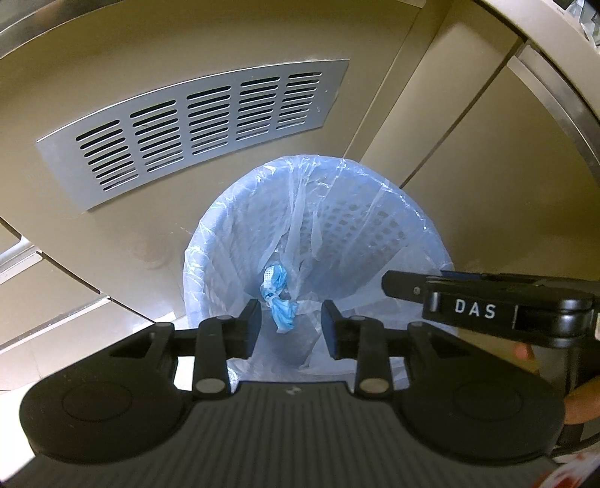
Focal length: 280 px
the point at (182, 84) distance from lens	13.9 cm.
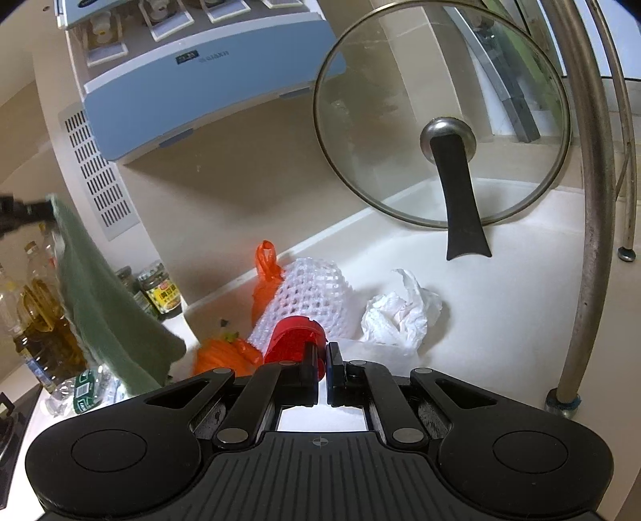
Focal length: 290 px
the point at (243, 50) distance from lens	25.3 cm.
